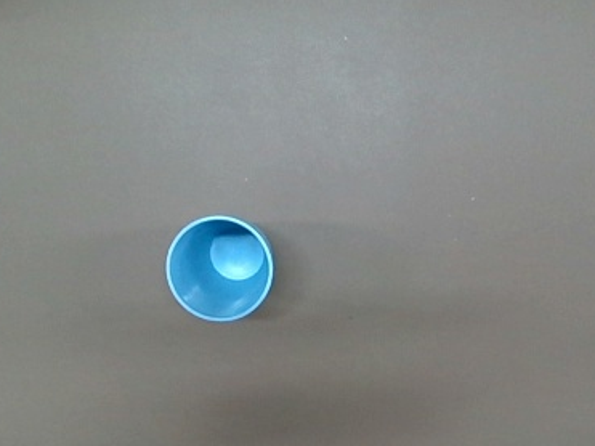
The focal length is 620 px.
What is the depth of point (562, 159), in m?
0.547
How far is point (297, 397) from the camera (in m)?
0.589
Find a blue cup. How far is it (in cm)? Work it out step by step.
Position in the image: (218, 268)
Endpoints: (165, 268), (273, 268)
Apparent span = 273 − 165 = 108 px
Real span ≈ 9.1 cm
Distance = focal length × real span ÷ apparent span = 620 × 9.1 ÷ 108 = 52.2 cm
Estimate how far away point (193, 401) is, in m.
0.587
